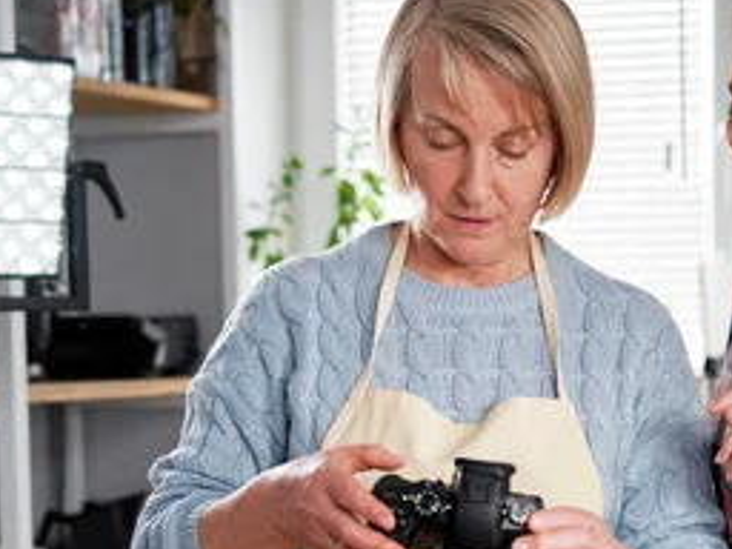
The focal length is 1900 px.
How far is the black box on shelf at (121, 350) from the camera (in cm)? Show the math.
Edge pixels: (43, 346), (201, 346)
Real size ≈ 26.3 cm
Size in pixels = 201 - 43 = 158 px
Depth = focal length * real size / size in pixels = 1900 * 26.3 / 158 = 316.3 cm
